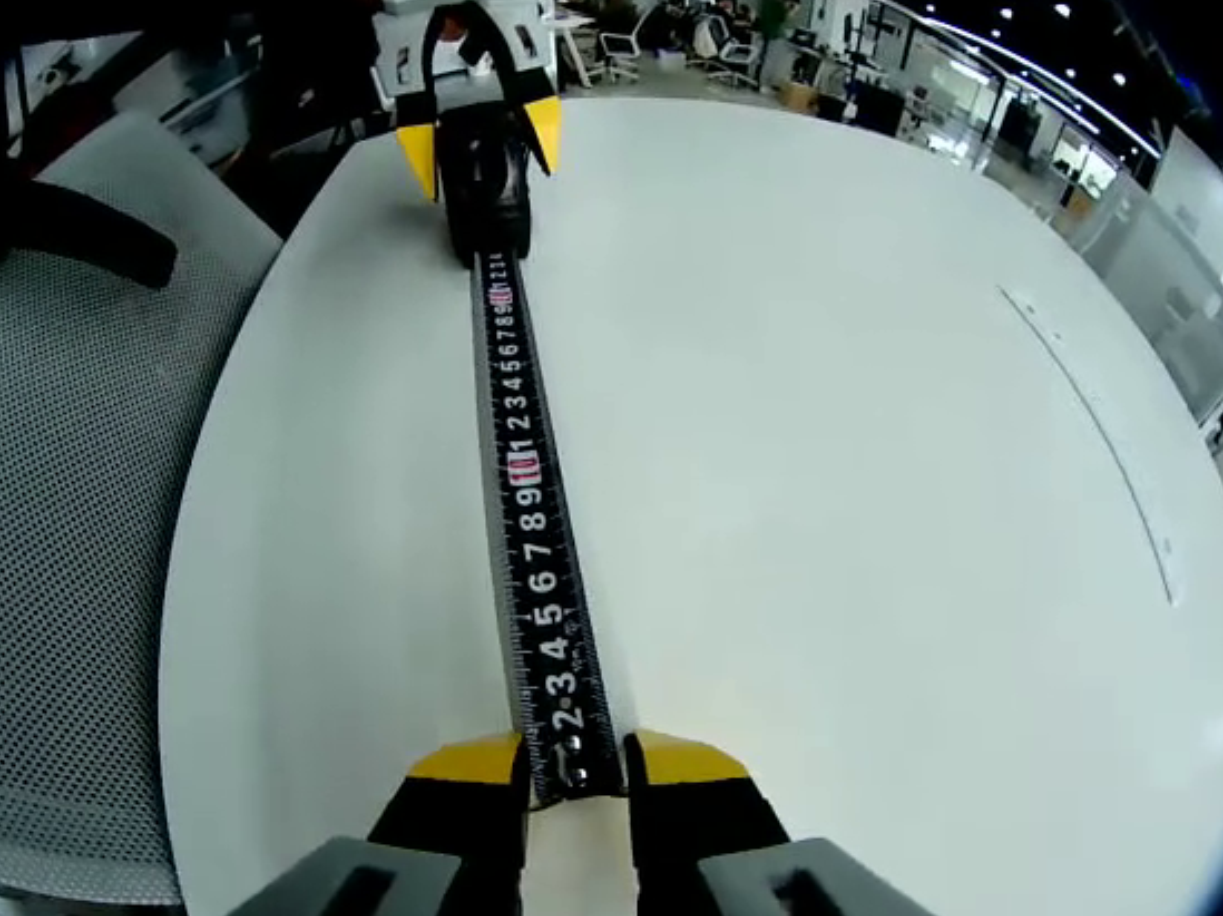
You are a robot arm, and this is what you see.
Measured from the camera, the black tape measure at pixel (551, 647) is 5.1 inches away.
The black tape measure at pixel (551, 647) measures 1.0 inches across.
